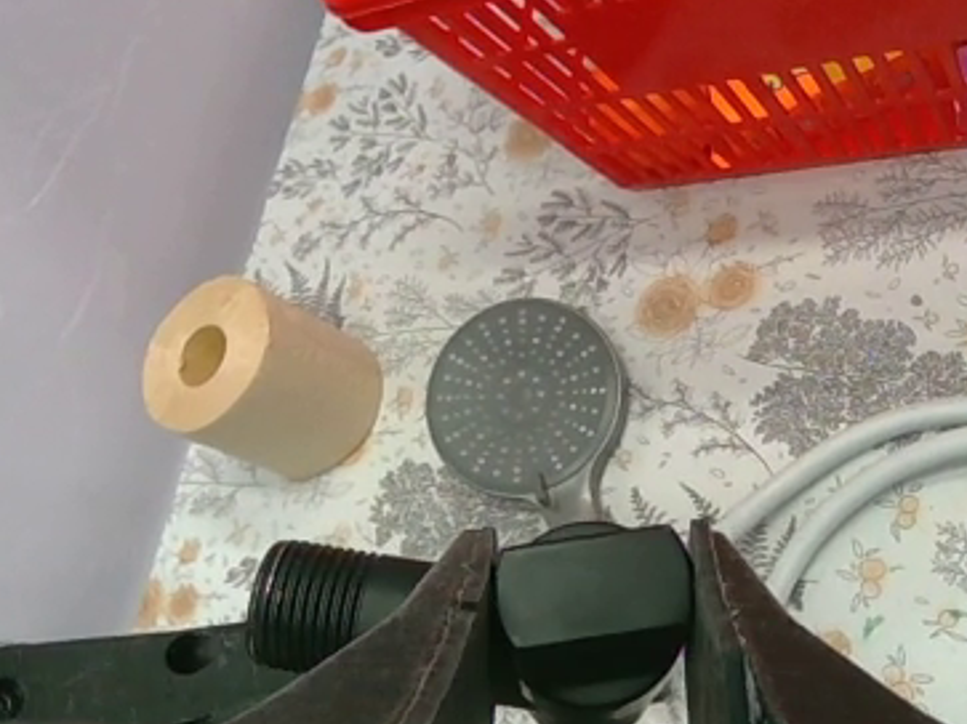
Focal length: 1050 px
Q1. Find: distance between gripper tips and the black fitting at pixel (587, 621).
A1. 0.9 in

